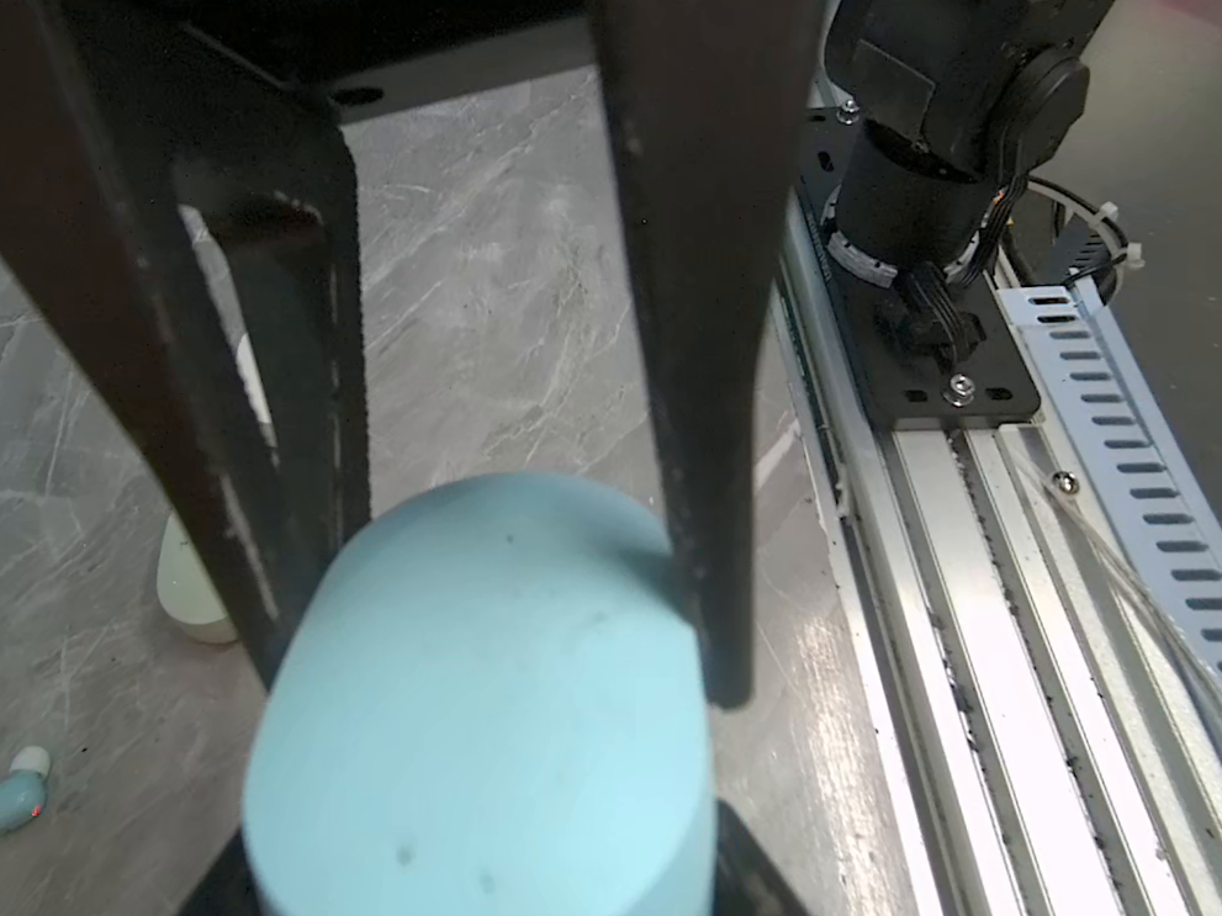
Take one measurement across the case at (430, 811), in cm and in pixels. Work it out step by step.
Actual size ≈ 4.0 cm
Edges: (244, 831), (712, 781)
Size in pixels = √((712 − 244)² + (831 − 781)²) = 471 px
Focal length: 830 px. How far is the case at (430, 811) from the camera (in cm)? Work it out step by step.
Depth = focal length × actual size / size in pixels = 830 × 4.0 / 471 = 7.0 cm
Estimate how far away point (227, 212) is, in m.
0.107
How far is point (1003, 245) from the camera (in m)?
0.410
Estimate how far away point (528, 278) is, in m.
0.416
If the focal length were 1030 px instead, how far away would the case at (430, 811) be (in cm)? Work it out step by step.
Depth = focal length × actual size / size in pixels = 1030 × 4.0 / 471 = 8.7 cm
